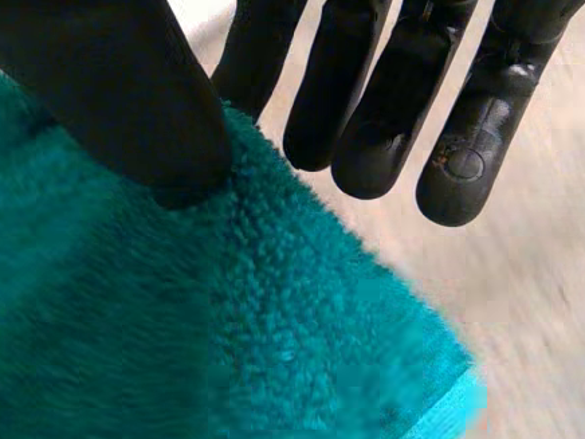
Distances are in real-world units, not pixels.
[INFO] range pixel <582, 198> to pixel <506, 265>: 11.6 cm
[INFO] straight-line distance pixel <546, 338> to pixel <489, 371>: 7.1 cm
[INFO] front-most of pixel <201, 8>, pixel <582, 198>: pixel <582, 198>
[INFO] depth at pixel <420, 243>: 65.3 cm
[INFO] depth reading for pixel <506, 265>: 61.0 cm
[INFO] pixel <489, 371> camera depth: 58.1 cm
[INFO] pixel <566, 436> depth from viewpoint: 53.6 cm
